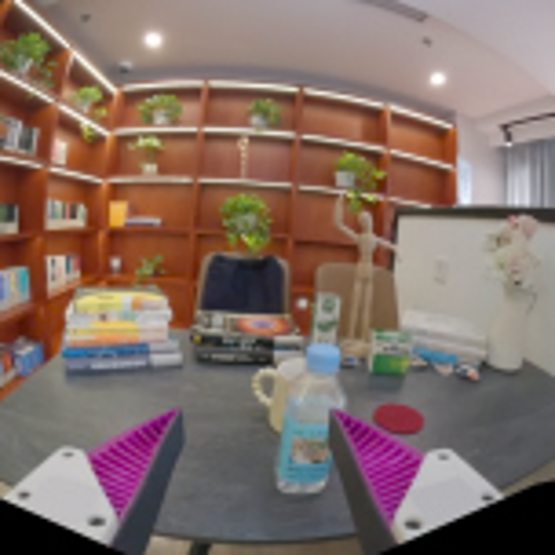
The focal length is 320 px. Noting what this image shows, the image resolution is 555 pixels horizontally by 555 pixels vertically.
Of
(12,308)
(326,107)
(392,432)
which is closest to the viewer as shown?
(392,432)

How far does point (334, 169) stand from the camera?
2682 millimetres

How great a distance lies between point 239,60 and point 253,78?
0.233m

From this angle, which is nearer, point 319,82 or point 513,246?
point 513,246

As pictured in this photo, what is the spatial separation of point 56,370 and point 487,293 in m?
1.200

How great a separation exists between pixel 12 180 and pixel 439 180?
3.553 meters

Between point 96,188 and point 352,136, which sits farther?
point 352,136

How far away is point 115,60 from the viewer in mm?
1936

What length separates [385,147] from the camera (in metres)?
2.520

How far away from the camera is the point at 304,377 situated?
0.943 feet

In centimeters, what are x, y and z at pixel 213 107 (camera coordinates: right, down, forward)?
(-53.7, -150.3, 248.9)

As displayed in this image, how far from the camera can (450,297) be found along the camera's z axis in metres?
1.114

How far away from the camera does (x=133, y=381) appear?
1.590 feet

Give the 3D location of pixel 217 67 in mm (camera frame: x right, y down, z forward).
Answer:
(-477, -1804, 2259)

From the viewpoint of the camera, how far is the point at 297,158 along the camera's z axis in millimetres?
2483

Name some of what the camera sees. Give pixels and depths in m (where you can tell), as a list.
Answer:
- tabletop [502,429]: 0.378 m
- water bottle [308,418]

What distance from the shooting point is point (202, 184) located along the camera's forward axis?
2623 mm

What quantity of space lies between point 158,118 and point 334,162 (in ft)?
5.115
